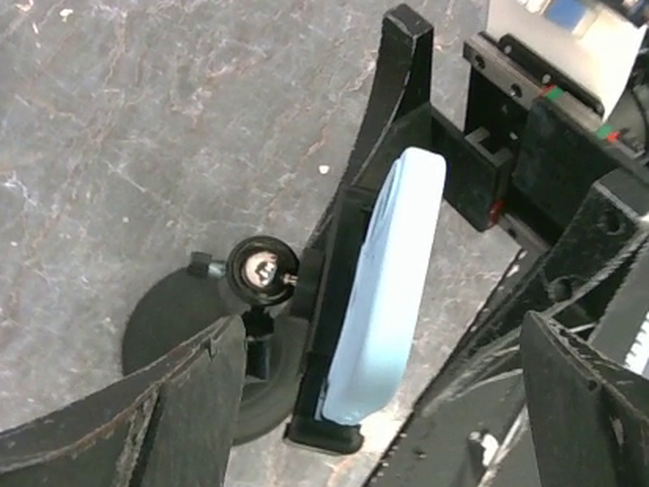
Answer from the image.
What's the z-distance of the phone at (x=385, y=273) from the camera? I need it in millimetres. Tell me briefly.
The camera is separated from the phone at (x=385, y=273) by 157 millimetres.
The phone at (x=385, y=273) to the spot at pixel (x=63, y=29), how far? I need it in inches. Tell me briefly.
The distance of the phone at (x=385, y=273) from the spot at pixel (x=63, y=29) is about 14.5 inches.
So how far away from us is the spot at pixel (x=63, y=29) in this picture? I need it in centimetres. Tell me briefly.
The spot at pixel (x=63, y=29) is at a depth of 43.5 centimetres.
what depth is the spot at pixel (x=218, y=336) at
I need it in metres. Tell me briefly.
The range from the camera to the spot at pixel (x=218, y=336) is 0.129 metres.
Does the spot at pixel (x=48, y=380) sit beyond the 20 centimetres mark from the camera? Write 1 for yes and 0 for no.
1
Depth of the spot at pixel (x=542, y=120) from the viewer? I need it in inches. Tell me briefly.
From the lens, the spot at pixel (x=542, y=120) is about 8.2 inches away.
